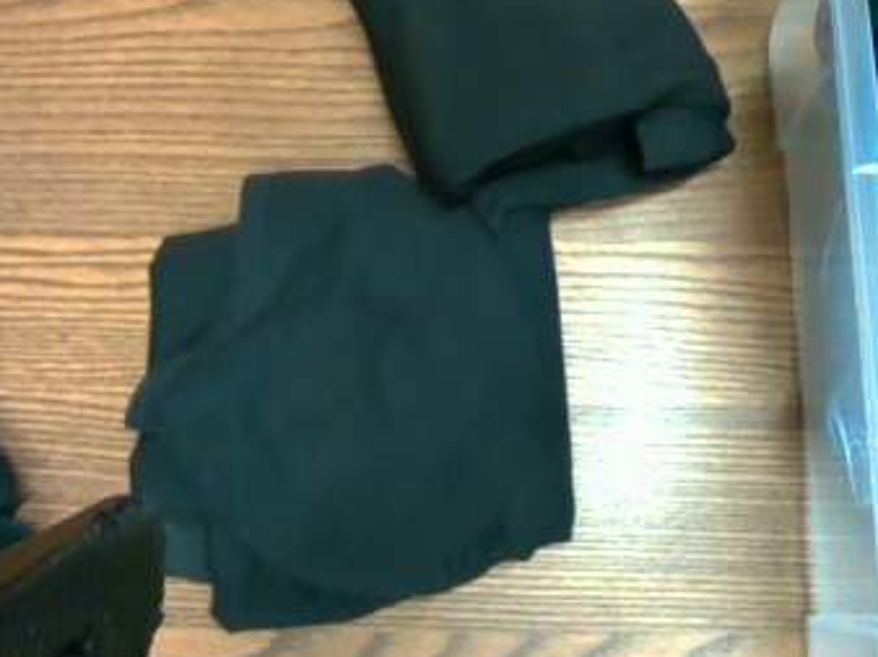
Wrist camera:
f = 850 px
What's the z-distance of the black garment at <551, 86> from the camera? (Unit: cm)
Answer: About 33.5 cm from the camera.
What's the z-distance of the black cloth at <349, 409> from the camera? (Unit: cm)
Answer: About 31.8 cm from the camera.
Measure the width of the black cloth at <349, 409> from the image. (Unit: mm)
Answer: 164 mm or so.
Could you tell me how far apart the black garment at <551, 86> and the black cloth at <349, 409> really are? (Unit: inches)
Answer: Estimated: 5.8 in.
